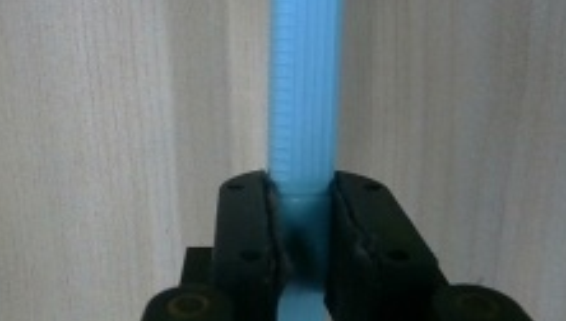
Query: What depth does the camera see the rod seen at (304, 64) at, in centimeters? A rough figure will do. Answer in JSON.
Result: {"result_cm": 8}
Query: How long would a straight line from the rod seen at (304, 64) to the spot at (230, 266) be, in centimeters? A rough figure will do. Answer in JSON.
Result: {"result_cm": 3}
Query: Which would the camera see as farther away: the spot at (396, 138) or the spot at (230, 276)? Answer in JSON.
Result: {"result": "spot at (396, 138)"}
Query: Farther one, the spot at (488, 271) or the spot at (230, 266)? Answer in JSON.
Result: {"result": "spot at (488, 271)"}
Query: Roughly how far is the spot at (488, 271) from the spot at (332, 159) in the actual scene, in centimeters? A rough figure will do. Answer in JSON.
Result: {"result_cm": 9}
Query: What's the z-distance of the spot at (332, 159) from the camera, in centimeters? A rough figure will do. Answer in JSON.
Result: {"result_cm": 9}
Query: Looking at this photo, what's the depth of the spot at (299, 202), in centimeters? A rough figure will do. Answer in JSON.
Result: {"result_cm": 9}
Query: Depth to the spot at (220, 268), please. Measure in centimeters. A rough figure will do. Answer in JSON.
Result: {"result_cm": 7}
